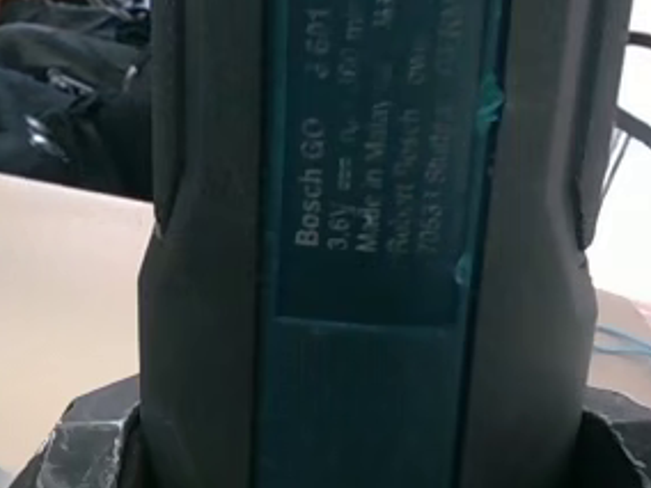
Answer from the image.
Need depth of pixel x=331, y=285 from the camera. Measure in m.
Around 0.063m.

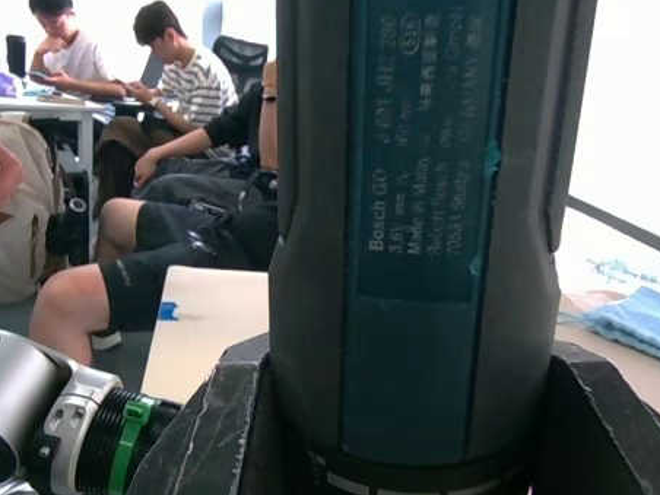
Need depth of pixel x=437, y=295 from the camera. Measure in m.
Around 0.063m.

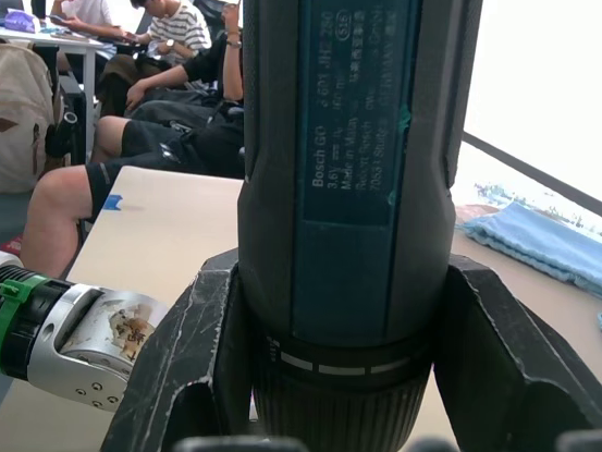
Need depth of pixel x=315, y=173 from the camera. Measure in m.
Around 0.061m.

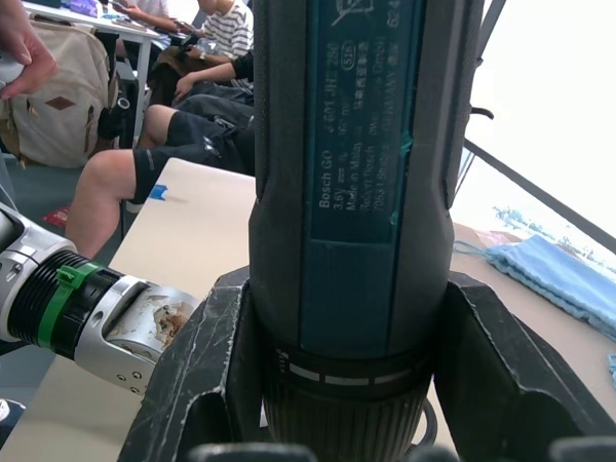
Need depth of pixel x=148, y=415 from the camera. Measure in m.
Around 0.056m.

